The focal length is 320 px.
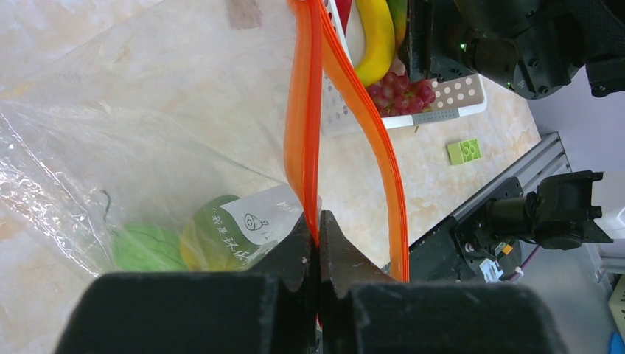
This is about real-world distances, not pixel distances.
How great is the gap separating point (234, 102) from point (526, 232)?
41.6cm

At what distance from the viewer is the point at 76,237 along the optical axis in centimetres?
24.1

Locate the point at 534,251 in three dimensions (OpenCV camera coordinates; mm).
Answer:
(379, 129, 551)

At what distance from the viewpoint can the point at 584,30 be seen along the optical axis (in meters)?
0.192

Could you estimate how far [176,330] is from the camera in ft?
0.101

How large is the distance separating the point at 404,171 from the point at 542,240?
0.635 ft

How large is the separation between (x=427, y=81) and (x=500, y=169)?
24.0 centimetres

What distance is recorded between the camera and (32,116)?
0.239 metres

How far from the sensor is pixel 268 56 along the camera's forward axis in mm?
348

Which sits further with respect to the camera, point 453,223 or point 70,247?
point 453,223

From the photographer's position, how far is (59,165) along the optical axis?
0.796 ft

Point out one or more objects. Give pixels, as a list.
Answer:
- zipper (304, 111)

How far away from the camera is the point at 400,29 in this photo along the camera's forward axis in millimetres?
398

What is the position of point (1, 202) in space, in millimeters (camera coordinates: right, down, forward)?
(-224, 18, 223)

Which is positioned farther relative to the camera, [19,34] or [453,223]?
[453,223]

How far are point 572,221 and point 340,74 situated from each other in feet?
1.237

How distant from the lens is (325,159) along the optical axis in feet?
1.201
